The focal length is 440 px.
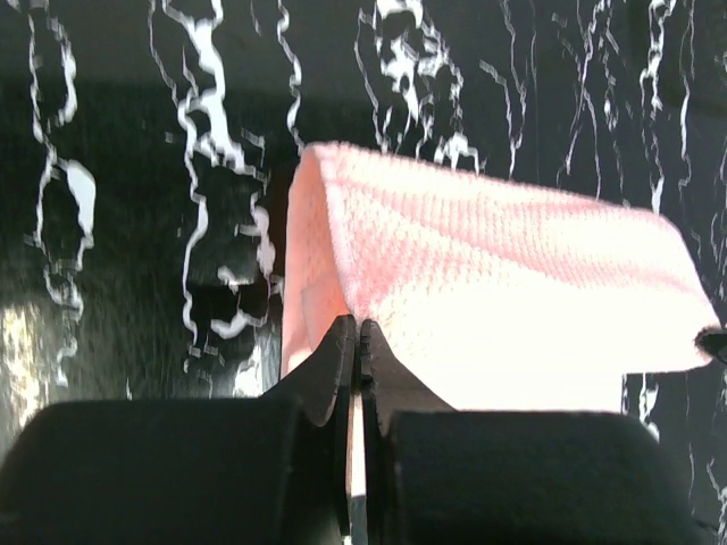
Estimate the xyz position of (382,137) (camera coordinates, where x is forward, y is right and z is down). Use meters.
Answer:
(0.224, 0.009, -0.070)

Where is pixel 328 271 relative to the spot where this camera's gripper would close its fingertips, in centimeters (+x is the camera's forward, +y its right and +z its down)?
(0.8, -1.1, -2.1)

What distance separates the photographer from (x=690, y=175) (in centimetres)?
35.0

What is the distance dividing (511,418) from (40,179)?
7.47 inches

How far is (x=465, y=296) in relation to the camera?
6.60 inches

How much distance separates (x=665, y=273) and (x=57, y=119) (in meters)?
0.29

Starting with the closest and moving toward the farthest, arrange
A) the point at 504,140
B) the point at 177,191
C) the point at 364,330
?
1. the point at 364,330
2. the point at 177,191
3. the point at 504,140

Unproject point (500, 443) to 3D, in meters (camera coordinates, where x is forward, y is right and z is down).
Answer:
(0.032, 0.010, 0.012)

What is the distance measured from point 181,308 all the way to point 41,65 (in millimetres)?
103

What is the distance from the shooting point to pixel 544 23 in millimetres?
271

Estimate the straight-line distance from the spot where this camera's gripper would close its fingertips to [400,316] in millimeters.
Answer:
16

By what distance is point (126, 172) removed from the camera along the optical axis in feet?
0.57

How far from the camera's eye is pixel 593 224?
0.744ft

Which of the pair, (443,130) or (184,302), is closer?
(184,302)

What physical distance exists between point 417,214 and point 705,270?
32.2 centimetres

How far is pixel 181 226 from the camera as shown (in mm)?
185

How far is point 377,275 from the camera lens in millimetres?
152

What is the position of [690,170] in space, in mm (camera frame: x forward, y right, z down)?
(349, 259, -85)

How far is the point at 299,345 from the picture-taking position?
16.8 cm

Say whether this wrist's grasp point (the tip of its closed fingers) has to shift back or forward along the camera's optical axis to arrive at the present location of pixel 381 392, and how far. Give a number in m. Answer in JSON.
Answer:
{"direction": "back", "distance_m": 0.063}

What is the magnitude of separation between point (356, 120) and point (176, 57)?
0.08 metres

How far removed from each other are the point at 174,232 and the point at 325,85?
0.321ft

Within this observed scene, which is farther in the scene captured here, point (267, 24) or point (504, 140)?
point (504, 140)

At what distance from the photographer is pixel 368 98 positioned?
8.66 inches

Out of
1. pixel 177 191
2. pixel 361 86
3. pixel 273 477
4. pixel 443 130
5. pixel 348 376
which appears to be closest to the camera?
pixel 273 477

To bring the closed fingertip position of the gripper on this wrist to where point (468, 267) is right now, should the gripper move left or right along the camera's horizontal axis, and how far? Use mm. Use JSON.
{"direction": "right", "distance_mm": 42}

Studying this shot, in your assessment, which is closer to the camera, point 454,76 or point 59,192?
point 59,192
